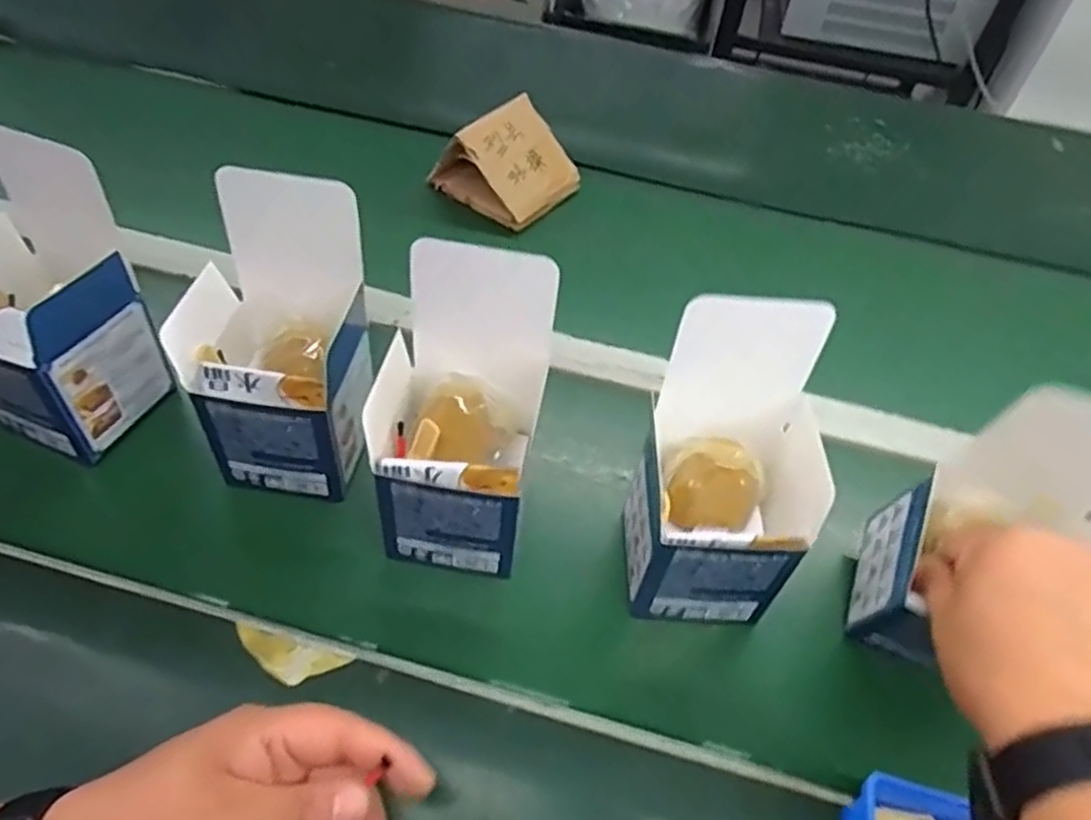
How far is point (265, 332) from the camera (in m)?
0.391
